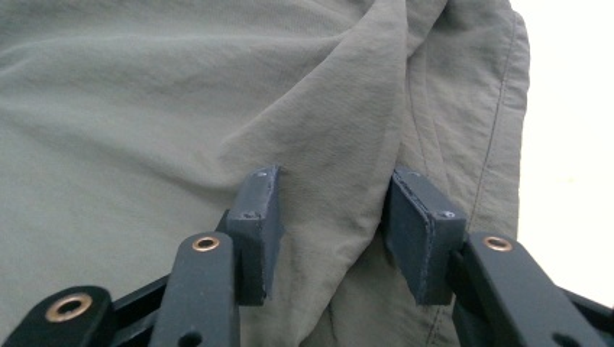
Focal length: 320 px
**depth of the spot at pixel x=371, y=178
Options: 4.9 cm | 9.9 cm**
9.9 cm

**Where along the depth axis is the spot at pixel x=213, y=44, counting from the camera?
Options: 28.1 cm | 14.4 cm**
14.4 cm

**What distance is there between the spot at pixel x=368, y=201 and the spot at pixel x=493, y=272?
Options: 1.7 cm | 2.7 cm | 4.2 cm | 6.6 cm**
4.2 cm

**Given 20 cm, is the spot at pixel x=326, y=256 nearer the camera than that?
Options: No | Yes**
Yes

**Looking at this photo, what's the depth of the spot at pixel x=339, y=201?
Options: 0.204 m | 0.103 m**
0.103 m

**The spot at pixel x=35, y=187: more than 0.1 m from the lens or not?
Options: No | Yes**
Yes

